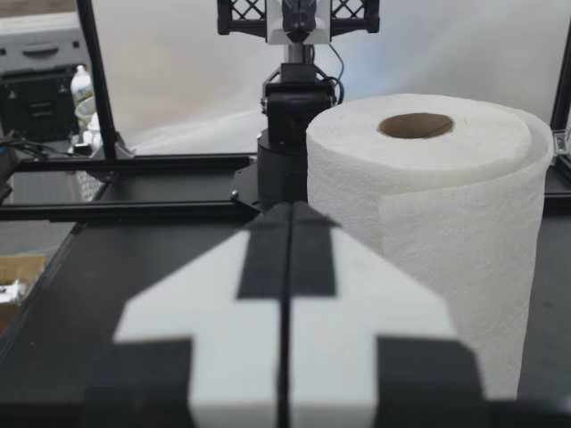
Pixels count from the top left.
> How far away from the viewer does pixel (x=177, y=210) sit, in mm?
Maybe 829 mm.
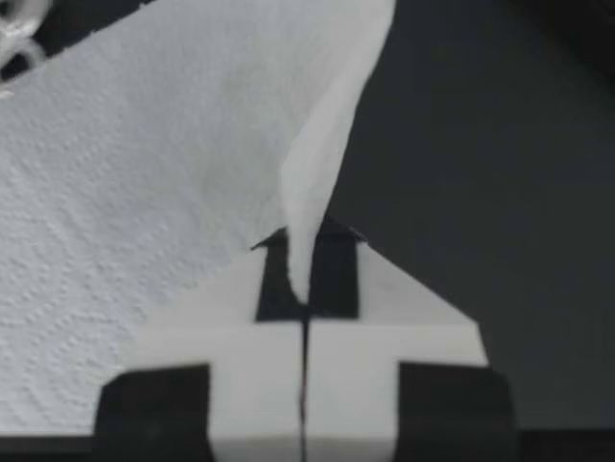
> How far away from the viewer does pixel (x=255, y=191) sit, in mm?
Maybe 192 mm.
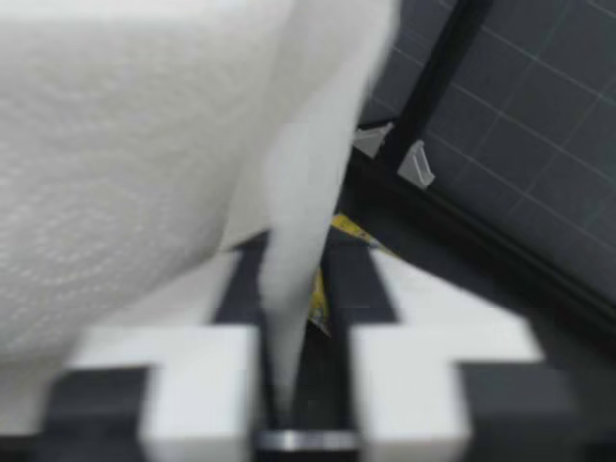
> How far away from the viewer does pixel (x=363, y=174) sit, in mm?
Maybe 548 mm.
